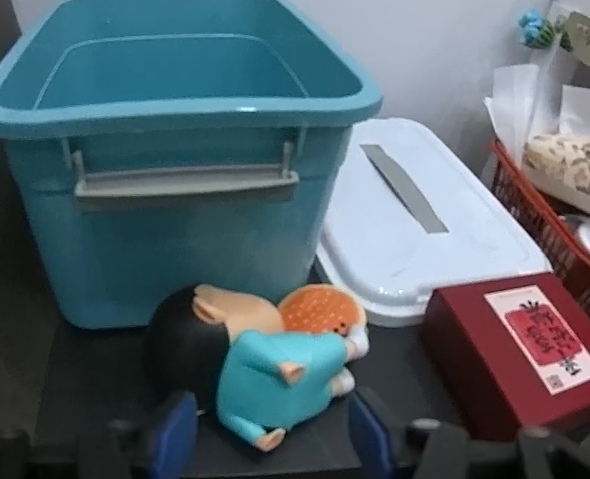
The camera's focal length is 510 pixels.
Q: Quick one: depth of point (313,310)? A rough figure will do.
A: 26 cm
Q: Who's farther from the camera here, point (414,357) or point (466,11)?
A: Point (466,11)
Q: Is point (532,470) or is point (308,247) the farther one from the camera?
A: Point (308,247)
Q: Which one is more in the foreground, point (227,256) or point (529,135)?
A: Point (227,256)
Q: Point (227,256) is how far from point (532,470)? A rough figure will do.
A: 19 cm
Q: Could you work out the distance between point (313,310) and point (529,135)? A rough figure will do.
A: 30 cm
